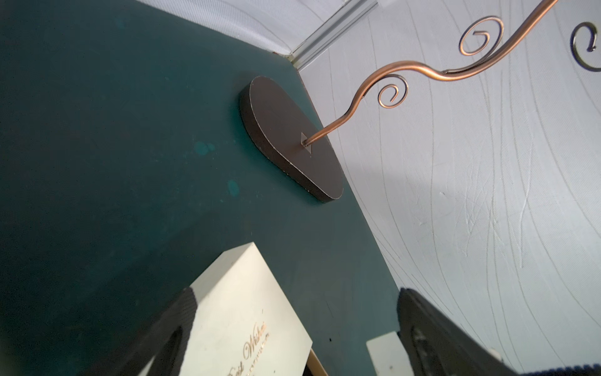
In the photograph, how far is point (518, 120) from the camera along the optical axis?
0.363 meters

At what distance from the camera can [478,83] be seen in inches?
14.83

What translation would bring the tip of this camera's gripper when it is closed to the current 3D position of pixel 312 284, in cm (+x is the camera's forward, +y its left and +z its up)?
(14.4, -1.5, -5.7)

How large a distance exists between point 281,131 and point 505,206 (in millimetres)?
445

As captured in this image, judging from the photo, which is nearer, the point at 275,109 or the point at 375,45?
the point at 275,109

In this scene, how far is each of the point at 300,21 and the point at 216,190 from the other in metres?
0.363

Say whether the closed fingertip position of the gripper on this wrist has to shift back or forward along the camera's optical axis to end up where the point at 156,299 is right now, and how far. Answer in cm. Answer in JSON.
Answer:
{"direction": "forward", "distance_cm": 2.7}

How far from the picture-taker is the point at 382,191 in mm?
491

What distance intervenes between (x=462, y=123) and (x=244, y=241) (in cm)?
44.5

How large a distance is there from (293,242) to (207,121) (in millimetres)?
147

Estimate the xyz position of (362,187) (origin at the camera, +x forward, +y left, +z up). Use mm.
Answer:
(508, -154, -8)

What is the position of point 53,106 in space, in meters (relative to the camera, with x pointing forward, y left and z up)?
(0.114, 0.133, 0.039)

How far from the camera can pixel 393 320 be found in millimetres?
399

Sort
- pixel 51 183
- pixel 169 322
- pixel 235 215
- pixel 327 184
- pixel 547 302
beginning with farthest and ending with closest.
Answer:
pixel 547 302, pixel 327 184, pixel 235 215, pixel 51 183, pixel 169 322

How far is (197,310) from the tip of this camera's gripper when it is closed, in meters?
0.050

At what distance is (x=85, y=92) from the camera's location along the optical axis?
12.8 centimetres

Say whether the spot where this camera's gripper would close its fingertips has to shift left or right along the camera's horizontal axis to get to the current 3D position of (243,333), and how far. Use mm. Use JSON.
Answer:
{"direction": "left", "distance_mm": 31}

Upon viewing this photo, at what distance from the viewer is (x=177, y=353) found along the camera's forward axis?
81 mm

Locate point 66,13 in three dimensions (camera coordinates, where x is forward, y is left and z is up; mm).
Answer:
(133, 148, 101)

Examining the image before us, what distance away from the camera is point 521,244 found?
1.304 ft

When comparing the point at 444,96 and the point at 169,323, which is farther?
the point at 444,96

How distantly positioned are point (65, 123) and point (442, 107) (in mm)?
512

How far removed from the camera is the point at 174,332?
80 mm

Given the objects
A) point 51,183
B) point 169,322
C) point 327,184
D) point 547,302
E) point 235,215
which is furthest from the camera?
point 547,302

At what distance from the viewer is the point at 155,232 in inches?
5.23

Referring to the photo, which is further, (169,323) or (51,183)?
(51,183)

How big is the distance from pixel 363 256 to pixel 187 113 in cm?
34.2
